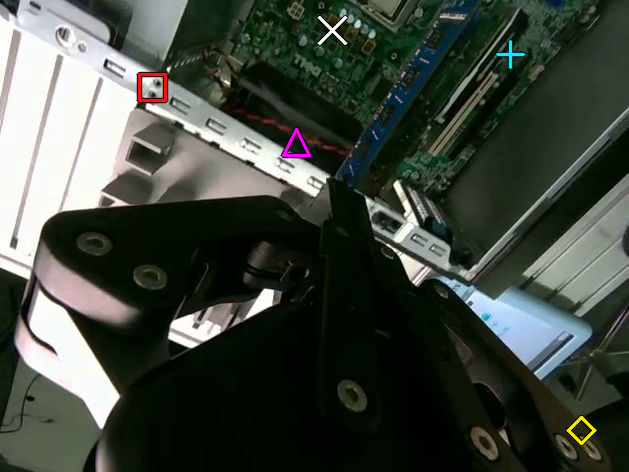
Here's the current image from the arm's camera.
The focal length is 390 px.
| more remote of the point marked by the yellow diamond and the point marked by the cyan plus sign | the point marked by the cyan plus sign |
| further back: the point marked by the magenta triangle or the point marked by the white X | the point marked by the white X |
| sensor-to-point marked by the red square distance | 0.209 metres |
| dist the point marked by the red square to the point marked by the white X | 0.184 metres |
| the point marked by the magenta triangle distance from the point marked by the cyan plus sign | 0.234 metres |
